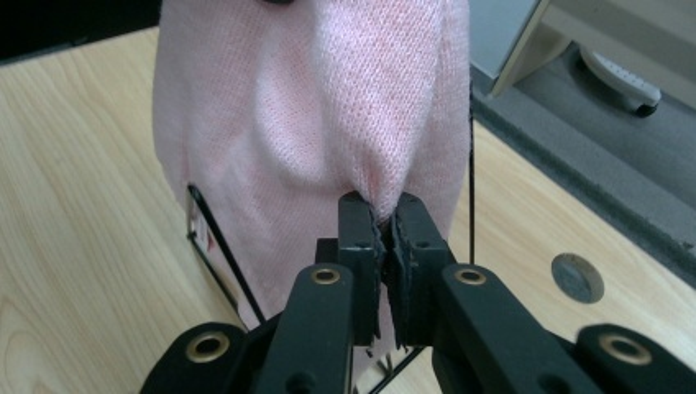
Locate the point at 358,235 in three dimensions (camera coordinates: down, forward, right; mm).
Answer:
(9, 83, 3)

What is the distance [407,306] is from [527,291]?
11.21 inches

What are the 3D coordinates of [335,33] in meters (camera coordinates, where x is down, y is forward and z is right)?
(-0.043, 0.093, -0.003)

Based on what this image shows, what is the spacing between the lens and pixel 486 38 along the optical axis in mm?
1318

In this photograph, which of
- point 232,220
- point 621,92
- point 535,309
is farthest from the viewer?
point 621,92

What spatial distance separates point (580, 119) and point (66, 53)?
62.90 inches

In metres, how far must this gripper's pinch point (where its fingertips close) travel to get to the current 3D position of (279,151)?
0.041

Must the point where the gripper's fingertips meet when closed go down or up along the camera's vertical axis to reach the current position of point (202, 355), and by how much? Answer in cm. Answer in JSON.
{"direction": "down", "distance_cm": 1.8}

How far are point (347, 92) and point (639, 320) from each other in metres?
0.363

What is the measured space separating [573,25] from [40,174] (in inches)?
54.10

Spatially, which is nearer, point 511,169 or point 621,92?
point 511,169

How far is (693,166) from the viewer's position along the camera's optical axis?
1315mm

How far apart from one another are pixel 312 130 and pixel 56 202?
12.28 inches

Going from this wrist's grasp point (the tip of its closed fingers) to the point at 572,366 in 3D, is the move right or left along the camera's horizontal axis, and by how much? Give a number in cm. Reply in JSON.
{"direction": "right", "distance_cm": 2.1}

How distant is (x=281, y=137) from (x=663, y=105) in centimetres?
198.6

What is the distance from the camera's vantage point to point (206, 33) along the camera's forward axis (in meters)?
0.132

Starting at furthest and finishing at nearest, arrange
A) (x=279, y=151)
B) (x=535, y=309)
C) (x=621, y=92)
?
(x=621, y=92)
(x=535, y=309)
(x=279, y=151)

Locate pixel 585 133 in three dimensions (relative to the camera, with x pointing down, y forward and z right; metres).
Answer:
(-0.241, 1.353, 0.908)

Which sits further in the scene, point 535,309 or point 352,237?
point 535,309

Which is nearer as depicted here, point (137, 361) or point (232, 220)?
point (232, 220)

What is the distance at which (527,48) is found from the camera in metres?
1.309

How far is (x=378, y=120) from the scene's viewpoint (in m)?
0.092

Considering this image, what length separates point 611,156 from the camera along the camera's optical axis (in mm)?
1298

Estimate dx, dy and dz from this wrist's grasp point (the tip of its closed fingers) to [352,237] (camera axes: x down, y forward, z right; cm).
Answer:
(0.3, -3.0, -0.8)

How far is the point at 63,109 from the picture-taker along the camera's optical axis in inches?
14.61

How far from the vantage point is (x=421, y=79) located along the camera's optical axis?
0.092 meters

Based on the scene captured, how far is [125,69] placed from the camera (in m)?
0.416
